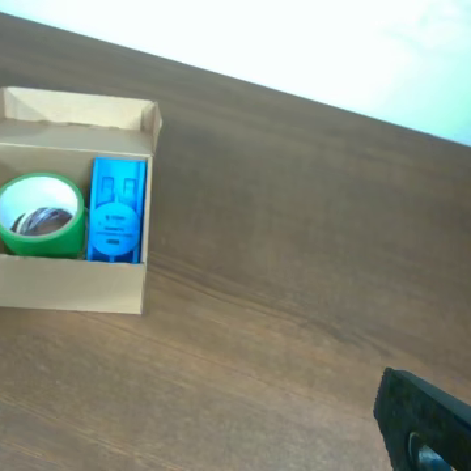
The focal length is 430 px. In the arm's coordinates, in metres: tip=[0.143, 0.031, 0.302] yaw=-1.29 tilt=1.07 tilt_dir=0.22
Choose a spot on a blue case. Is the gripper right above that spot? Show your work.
Blue case: pixel (119, 175)
Going straight down, the gripper lands: below the image
Offset right in the image ≈ -0.036 m
Offset up in the image ≈ 0.282 m
Image right, in the arm's axes = (cos(yaw), sin(yaw)) = (cos(-1.29), sin(-1.29)) = (0.277, -0.961)
Image up, in the arm's axes = (-sin(yaw), cos(yaw)) = (0.961, 0.277)
Move = offset right × image right + offset up × image up = -0.036 × (0.277, -0.961) + 0.282 × (0.961, 0.277) = (0.261, 0.113) m
Target = tip + move = (0.143, 0.031) + (0.261, 0.113) = (0.404, 0.144) m
Distance to move = √(0.261² + 0.113²) = 0.284 m
Lined up (within 0.02 m)? 0.284 ≥ 0.02, so no
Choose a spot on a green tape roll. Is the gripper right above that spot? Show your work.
Green tape roll: pixel (34, 191)
Going straight down, the gripper lands: below the image
Offset right in the image ≈ -0.123 m
Offset up in the image ≈ 0.269 m
Image right, in the arm's axes = (cos(yaw), sin(yaw)) = (cos(-1.29), sin(-1.29)) = (0.277, -0.961)
Image up, in the arm's axes = (-sin(yaw), cos(yaw)) = (0.961, 0.277)
Move = offset right × image right + offset up × image up = -0.123 × (0.277, -0.961) + 0.269 × (0.961, 0.277) = (0.224, 0.193) m
Target = tip + move = (0.143, 0.031) + (0.224, 0.193) = (0.367, 0.224) m
Distance to move = √(0.224² + 0.193²) = 0.296 m
Lined up (within 0.02 m)? 0.296 ≥ 0.02, so no
